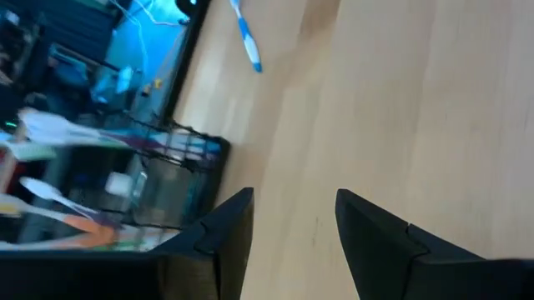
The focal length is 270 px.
(1) Say the move that gets the fingers lined up with the blue-and-white toothbrush at <251, 48>. A rough figure will do.
Solution: Jog 4 cm to the left and 6 cm up.
(2) please estimate depth for the blue-and-white toothbrush at <251, 48>
A rough figure will do.
Solution: Looks like 36 cm.
